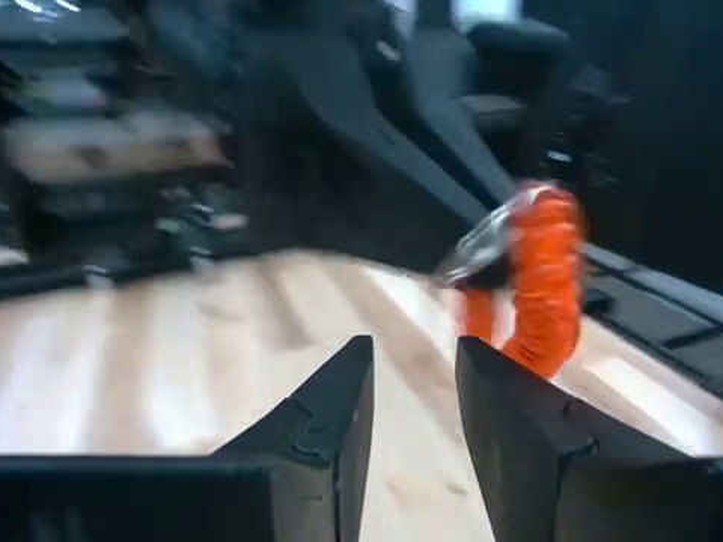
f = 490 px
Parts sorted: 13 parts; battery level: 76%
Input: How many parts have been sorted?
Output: 13 parts have been sorted.
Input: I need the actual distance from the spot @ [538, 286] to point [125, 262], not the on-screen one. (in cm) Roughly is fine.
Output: 55
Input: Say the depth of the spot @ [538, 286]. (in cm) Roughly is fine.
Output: 9
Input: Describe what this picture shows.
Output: A blurry view past two dark gripper fingers shows a pale wooden surface, a bright orange object with a silvery part, and large dark shapes behind.
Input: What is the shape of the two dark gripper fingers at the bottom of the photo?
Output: They are angular wedges that narrow towards their tips.
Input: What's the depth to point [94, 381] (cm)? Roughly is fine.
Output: 38
